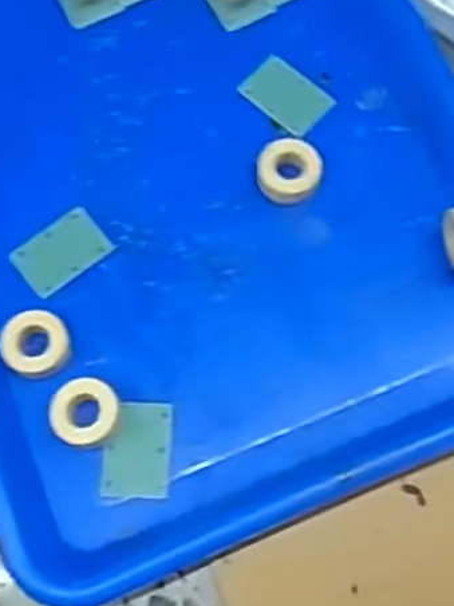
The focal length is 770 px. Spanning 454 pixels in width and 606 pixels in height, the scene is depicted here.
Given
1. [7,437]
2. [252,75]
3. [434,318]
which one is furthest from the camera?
[252,75]

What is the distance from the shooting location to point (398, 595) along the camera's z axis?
0.307 m

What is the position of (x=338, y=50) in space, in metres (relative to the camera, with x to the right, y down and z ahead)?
(0.054, -0.124, 0.385)

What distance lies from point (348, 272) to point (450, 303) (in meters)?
0.047

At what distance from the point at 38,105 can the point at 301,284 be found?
0.497 ft

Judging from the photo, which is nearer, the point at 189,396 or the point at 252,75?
the point at 189,396

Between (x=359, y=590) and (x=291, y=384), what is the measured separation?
0.290ft

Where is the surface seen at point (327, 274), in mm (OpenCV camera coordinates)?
(45, -13, 351)

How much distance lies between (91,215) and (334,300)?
0.117 m

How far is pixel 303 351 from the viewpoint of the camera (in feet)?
1.116

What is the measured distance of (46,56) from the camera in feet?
1.249

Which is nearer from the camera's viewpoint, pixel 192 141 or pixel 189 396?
pixel 189 396

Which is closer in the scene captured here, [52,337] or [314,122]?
[52,337]

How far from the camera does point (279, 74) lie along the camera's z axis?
37.9cm

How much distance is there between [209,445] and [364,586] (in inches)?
3.30

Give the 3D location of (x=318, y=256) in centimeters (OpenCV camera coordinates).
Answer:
(4.1, -2.1, 35.3)

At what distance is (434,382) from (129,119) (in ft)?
0.614

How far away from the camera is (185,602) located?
12.10 inches

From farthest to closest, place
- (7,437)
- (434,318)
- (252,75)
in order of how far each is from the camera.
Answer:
(252,75) → (434,318) → (7,437)

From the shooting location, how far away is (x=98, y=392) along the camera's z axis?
312 mm

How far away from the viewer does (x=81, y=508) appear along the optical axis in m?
0.305

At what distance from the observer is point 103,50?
387mm

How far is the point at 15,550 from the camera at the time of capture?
0.283 meters
